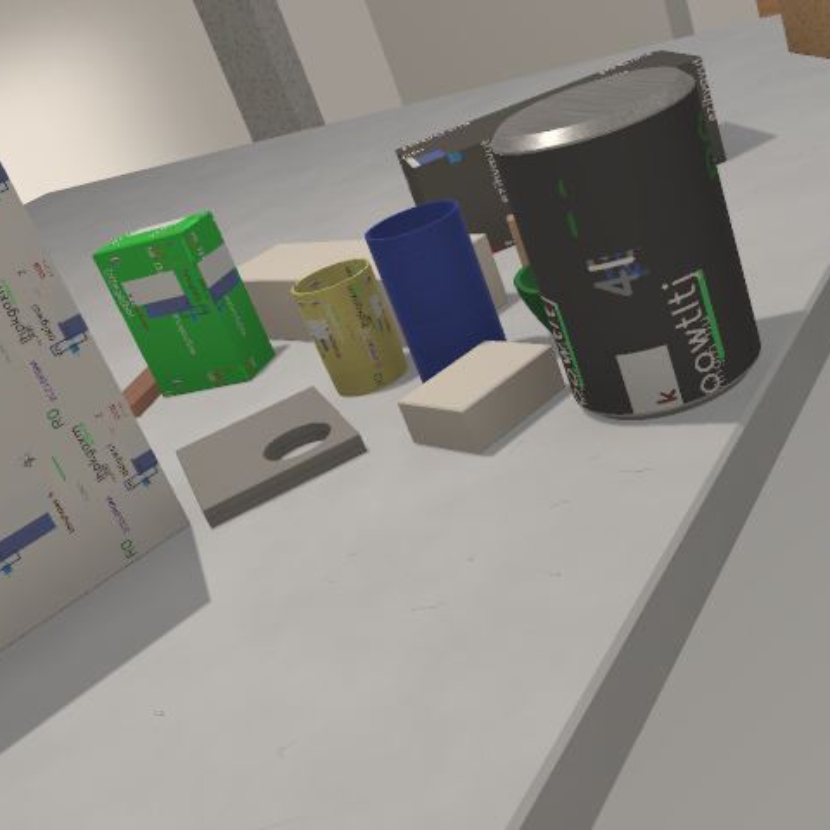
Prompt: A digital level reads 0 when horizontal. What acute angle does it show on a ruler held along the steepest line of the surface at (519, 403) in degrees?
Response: 90°

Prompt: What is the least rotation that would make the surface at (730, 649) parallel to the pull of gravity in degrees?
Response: 90°

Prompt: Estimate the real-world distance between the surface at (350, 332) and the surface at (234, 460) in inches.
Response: 3.1 inches

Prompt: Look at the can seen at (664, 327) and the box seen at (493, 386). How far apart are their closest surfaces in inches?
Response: 0.3 inches

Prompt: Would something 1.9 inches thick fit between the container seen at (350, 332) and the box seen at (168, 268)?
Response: yes

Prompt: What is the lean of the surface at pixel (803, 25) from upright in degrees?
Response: 0°

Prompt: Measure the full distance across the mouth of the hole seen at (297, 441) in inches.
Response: 1.2 inches

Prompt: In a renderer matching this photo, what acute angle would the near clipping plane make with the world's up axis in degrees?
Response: 22°

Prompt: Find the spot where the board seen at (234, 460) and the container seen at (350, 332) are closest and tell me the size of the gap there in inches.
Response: 0.3 inches

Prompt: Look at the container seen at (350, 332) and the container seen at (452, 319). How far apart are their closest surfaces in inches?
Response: 0.6 inches

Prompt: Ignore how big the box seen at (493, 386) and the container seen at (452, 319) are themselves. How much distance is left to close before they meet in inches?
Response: 0.2 inches

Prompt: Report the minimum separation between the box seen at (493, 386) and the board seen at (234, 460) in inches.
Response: 0.9 inches

